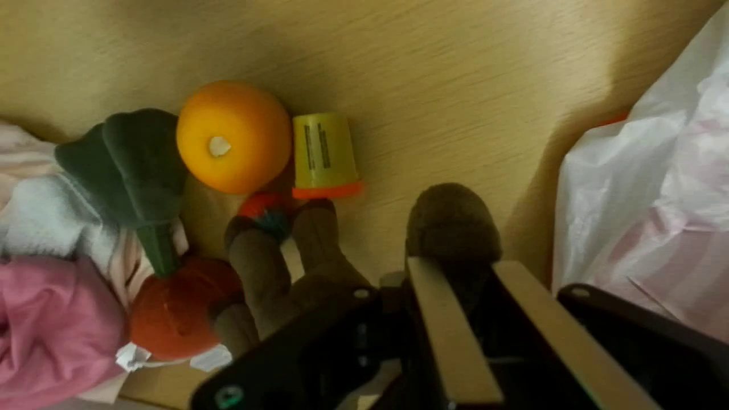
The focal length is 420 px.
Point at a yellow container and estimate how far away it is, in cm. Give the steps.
Location: (327, 177)
Edges: (323, 113), (327, 197)
Apparent size = √((327 - 323)² + (197 - 113)²) = 84 px
Actual size ≈ 5.5 cm
Distance = focal length × actual size / apparent size = 420 × 5.5 / 84 = 27.5 cm
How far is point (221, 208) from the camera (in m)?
0.342
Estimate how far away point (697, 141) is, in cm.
26.1
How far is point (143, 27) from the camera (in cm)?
29.6
